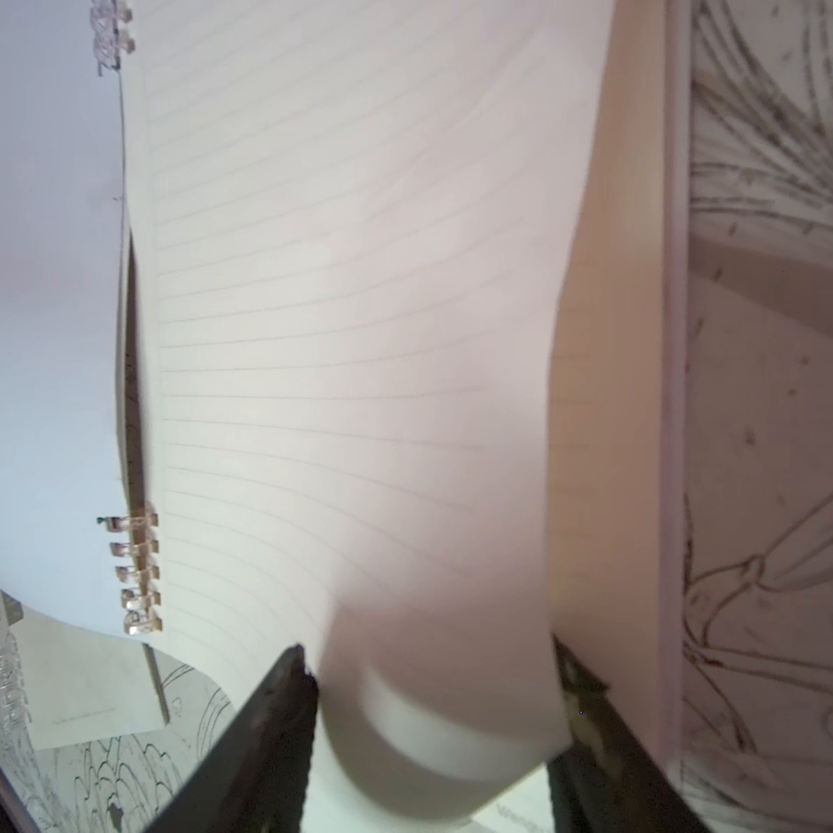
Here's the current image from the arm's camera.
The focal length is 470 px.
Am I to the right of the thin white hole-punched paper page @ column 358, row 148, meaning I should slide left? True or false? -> True
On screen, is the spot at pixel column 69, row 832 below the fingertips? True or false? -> True
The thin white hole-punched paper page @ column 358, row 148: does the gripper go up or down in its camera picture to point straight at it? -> Up
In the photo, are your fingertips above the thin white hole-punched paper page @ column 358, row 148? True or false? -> False
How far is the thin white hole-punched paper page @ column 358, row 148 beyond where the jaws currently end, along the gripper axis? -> 45 millimeters
